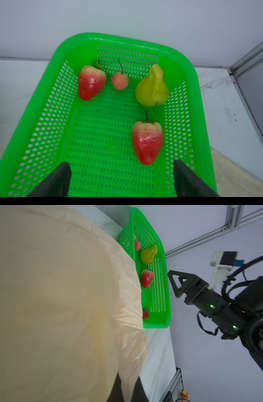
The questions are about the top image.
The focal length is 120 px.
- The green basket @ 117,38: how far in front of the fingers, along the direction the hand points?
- 215 mm
